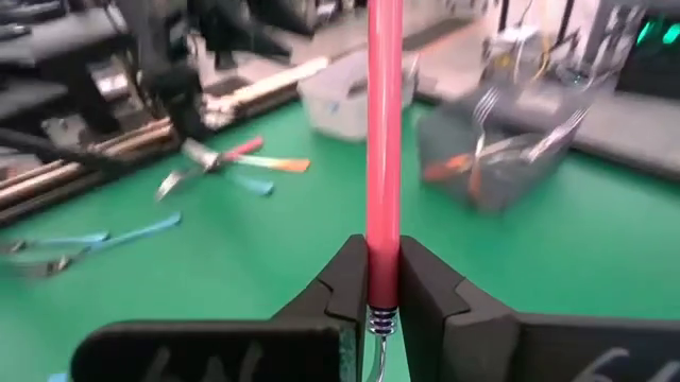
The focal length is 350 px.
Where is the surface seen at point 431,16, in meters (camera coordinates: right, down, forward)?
(1.012, -2.133, 4.151)

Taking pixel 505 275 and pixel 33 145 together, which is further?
pixel 33 145

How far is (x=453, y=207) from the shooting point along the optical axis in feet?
1.440

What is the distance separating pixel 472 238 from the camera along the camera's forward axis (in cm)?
39.4

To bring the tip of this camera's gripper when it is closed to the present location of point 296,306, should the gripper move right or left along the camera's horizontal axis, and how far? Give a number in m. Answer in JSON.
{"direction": "left", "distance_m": 0.020}

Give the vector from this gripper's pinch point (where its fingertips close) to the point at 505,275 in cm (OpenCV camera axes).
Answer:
(14.8, 6.5, 23.9)

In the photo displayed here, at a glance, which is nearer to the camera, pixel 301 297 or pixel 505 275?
pixel 301 297

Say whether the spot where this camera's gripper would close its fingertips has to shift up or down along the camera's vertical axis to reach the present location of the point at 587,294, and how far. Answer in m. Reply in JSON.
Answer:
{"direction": "down", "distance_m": 0.076}

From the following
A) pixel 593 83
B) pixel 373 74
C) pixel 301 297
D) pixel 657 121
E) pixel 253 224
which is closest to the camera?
pixel 301 297

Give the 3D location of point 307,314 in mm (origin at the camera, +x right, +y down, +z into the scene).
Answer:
(-7, 22, 61)

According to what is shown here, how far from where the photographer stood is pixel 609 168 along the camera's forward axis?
45.9 cm

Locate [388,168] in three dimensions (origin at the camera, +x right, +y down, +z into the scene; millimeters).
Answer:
(11, -7, 93)

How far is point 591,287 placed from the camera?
32.5 cm

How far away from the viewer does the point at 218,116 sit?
69.1 cm

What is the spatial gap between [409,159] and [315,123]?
0.642ft

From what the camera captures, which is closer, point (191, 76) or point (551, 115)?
point (551, 115)

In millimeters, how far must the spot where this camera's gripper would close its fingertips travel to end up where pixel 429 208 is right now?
347

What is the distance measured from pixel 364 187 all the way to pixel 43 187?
53.9 centimetres

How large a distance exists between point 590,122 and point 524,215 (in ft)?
7.031

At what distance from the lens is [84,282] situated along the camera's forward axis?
0.416 m

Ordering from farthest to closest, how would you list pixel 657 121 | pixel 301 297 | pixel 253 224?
pixel 657 121, pixel 253 224, pixel 301 297

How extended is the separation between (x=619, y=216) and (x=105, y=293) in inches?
23.56

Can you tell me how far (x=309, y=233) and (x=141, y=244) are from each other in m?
0.229

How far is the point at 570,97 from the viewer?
0.465 metres

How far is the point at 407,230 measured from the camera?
1.369 feet

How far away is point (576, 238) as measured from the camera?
1.224ft

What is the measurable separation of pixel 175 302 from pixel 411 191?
0.317 m
